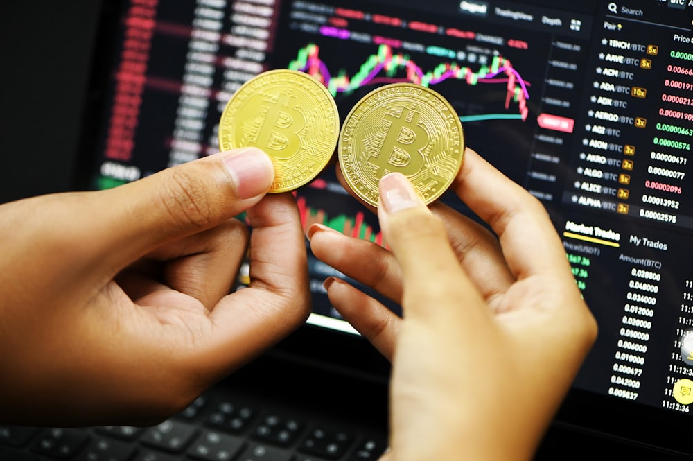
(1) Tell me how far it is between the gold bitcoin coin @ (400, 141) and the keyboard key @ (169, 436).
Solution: 12.8 centimeters
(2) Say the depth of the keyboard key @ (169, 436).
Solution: 30.6 centimeters
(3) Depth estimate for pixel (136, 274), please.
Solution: 28.2 centimeters
